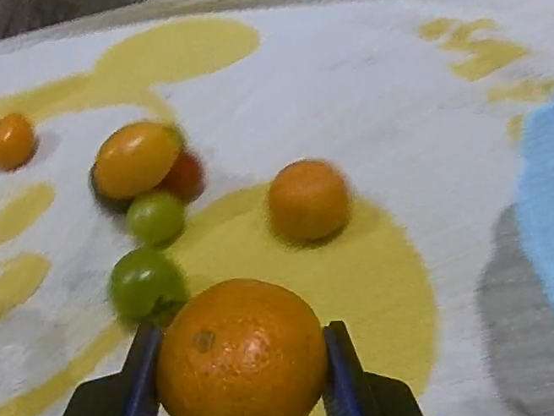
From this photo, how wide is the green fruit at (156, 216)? Approximately 3 cm.
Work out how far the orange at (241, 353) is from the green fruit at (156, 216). Around 16 cm, point to point.
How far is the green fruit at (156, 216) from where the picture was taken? It's about 26 cm away.
